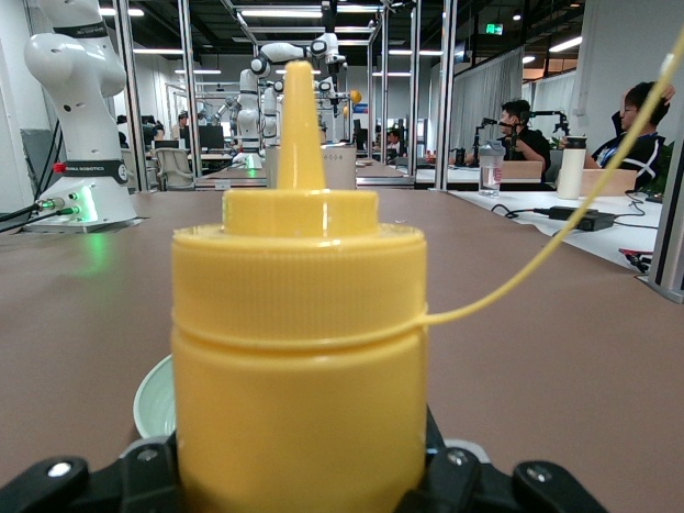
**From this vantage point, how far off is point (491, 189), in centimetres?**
Roughly 160.9 cm from the viewpoint.

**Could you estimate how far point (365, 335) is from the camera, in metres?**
That's 0.086 m.

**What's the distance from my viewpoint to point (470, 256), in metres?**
0.726 m.

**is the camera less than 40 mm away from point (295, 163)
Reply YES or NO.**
NO.

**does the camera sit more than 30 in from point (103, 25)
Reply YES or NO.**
YES.

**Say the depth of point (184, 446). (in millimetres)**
Close to 99 mm.

